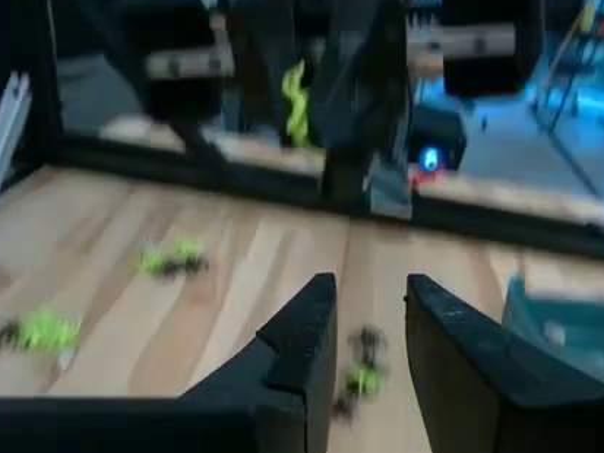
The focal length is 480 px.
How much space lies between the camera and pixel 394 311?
1.426ft

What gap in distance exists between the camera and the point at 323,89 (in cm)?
16.1

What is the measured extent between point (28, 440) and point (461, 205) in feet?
1.974

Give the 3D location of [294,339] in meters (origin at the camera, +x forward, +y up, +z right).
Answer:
(0.074, -0.017, -0.001)

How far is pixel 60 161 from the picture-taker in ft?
1.948

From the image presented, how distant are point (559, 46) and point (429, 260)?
12.395 ft

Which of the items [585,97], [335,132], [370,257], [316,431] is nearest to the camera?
[316,431]

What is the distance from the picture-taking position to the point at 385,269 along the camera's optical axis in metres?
0.489

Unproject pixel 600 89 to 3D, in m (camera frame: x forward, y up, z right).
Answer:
(3.670, 1.117, 2.439)

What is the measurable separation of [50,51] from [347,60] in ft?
1.557

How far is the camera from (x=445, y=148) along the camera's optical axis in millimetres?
1914

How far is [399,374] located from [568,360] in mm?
123

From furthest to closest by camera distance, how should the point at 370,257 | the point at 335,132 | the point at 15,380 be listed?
the point at 370,257, the point at 15,380, the point at 335,132

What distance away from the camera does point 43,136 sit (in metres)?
0.574

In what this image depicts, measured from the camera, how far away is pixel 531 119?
382.9cm

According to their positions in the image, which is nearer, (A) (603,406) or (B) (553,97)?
(A) (603,406)

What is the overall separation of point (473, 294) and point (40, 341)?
38.0cm

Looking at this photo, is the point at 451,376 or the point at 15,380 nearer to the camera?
the point at 451,376

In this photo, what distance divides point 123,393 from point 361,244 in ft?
0.931

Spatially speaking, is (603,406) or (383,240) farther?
(383,240)

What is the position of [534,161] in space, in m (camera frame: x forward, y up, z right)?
(3.018, 0.430, 1.537)

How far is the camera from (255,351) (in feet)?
0.232

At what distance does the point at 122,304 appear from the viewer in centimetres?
40.8
